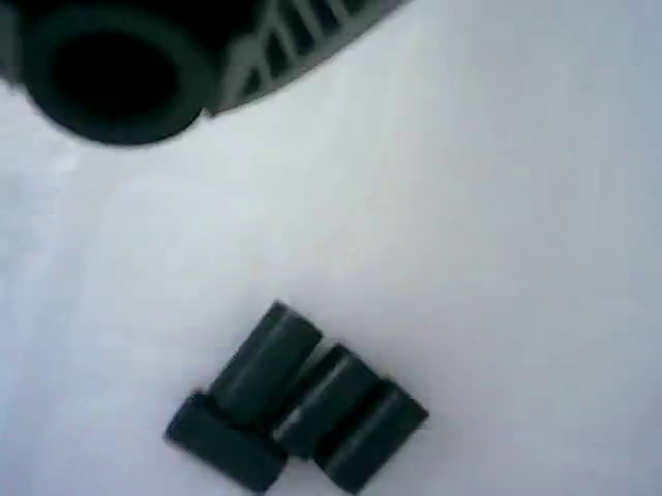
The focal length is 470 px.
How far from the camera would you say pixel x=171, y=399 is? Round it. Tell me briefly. I'd estimate 0.30 m.
